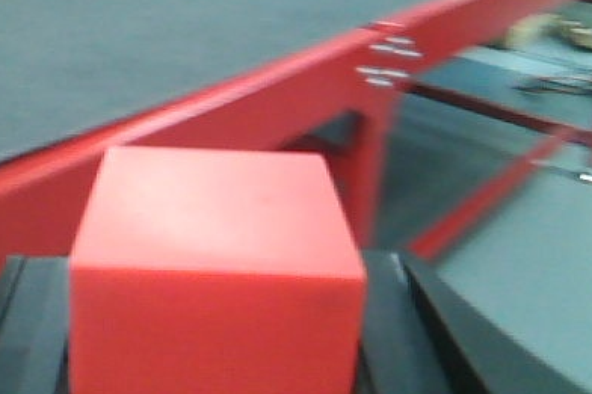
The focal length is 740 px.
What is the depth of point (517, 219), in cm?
203.5
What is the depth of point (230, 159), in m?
0.115
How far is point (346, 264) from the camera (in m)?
0.090
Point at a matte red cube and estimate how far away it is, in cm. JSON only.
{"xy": [221, 283], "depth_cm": 8.8}
